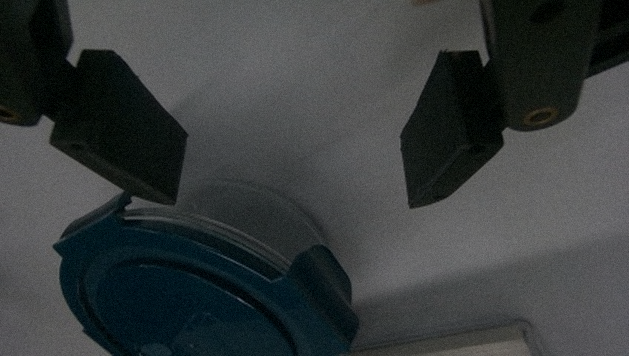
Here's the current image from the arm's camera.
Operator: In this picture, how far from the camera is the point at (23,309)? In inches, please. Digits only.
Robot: 14.1
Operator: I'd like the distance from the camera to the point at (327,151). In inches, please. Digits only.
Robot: 6.6
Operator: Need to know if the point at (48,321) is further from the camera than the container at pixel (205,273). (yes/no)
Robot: yes
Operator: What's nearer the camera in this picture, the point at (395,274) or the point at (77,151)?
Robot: point at (77,151)
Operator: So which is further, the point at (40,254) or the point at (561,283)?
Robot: point at (40,254)
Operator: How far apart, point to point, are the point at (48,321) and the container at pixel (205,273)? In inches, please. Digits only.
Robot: 14.2
